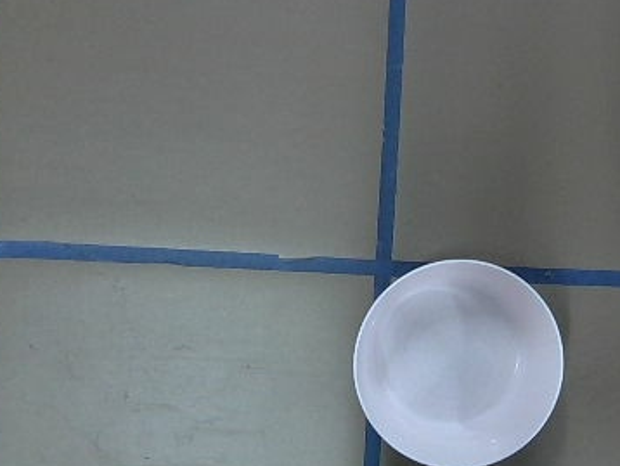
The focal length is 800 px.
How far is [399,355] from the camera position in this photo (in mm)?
486

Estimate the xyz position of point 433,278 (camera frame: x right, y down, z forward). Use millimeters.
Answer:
(73, 26, 469)

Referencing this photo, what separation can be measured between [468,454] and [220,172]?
22.3cm

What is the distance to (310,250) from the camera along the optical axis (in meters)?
0.492

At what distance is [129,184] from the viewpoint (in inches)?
19.61

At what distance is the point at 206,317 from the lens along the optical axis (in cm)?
49.6

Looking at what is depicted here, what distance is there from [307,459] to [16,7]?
320 mm

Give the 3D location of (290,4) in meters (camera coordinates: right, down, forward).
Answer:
(-0.011, -0.136, 0.493)

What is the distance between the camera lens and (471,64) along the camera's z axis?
1.599 ft

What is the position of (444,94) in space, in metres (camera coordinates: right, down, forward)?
(0.082, -0.084, 0.488)

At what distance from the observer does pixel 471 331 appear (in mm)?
484

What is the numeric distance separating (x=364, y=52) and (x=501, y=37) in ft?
0.274

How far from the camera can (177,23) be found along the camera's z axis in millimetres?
496

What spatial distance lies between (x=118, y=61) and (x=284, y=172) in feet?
0.384

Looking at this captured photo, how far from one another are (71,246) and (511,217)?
0.267 m

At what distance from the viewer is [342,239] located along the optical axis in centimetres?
49.1

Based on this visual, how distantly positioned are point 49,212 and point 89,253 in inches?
1.33

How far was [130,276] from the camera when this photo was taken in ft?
1.634
